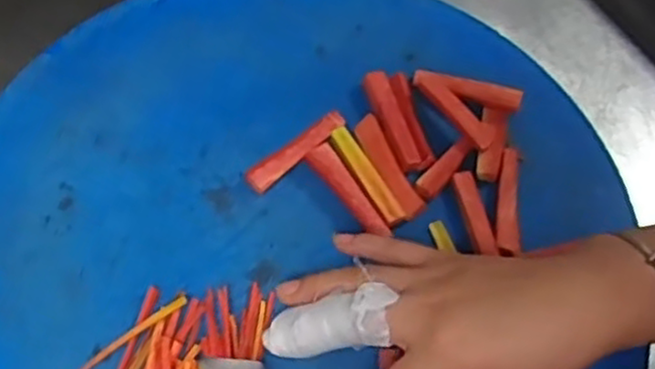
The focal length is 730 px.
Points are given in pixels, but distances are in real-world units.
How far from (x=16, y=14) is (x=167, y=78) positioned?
230 millimetres

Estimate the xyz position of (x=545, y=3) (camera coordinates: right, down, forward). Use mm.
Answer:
(192, -161, 646)

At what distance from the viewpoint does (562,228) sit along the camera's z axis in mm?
459

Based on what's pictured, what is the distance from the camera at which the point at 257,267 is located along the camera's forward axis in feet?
1.40

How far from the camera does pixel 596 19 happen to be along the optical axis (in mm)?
643

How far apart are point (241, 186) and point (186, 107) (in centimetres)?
6.7

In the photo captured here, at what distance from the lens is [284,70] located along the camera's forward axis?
49.2cm

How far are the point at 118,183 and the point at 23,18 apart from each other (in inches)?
10.20

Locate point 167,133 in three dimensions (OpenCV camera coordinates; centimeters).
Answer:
(-10.2, -3.2, 45.8)

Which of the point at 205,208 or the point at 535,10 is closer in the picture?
the point at 205,208

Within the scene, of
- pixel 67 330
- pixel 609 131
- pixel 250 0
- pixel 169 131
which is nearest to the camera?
pixel 67 330

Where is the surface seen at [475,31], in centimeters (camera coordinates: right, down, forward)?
(10.5, -10.9, 52.0)

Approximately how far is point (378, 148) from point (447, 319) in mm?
143

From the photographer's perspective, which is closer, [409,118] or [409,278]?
[409,278]

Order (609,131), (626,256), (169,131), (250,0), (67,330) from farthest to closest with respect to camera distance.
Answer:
(609,131), (250,0), (169,131), (67,330), (626,256)

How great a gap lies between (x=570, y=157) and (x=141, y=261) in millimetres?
277

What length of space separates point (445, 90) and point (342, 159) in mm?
85

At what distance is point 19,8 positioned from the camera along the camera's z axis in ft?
2.03

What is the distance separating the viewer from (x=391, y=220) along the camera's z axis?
43.4 centimetres

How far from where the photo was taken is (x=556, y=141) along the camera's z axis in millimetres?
477

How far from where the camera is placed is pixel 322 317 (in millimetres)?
368

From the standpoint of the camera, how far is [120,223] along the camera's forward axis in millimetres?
434

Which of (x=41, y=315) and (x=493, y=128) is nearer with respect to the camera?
(x=41, y=315)
